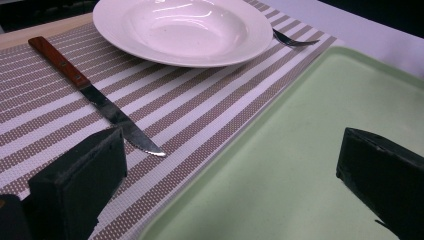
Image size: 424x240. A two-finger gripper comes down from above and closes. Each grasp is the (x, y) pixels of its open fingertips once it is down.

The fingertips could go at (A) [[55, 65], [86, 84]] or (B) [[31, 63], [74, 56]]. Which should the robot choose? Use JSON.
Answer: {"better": "B", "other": "too_narrow"}

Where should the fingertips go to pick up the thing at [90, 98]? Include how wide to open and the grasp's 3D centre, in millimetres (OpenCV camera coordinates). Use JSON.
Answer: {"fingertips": [[49, 79], [84, 65]], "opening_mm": 35, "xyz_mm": [-146, -49, 218]}

